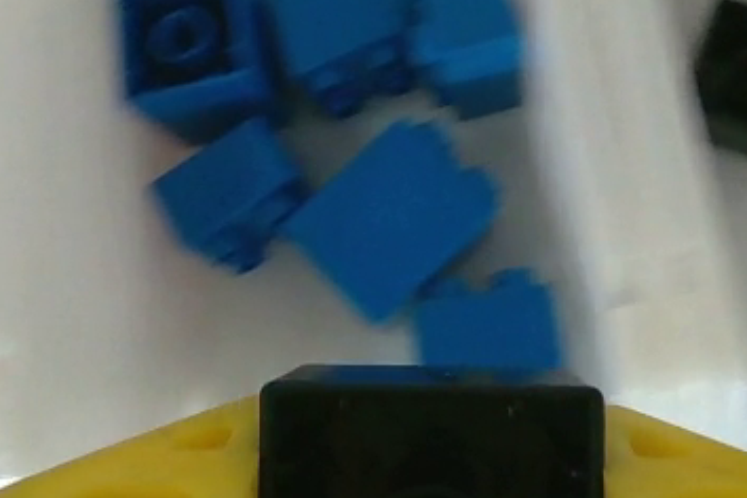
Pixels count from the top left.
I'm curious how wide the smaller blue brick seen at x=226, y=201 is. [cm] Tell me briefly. 3.3 cm wide.
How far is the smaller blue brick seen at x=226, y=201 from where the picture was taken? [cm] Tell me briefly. Approximately 19.7 cm.
